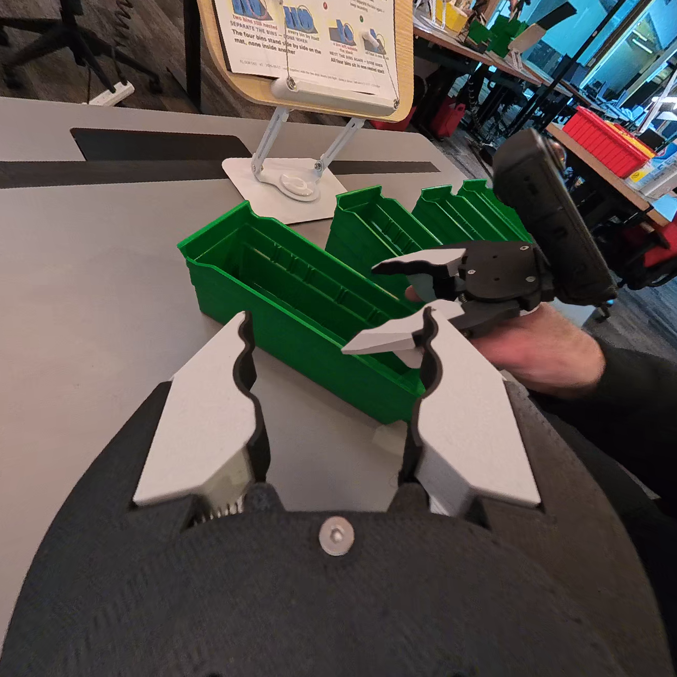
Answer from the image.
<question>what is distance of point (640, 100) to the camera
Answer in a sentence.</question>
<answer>The estimated depth of point (640, 100) from the camera is 457 centimeters.</answer>
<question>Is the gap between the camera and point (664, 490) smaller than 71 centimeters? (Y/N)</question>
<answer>Y</answer>
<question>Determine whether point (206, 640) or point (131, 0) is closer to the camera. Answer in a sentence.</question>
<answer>Comparing point (206, 640) with point (131, 0), the nearer to the camera is point (206, 640).</answer>
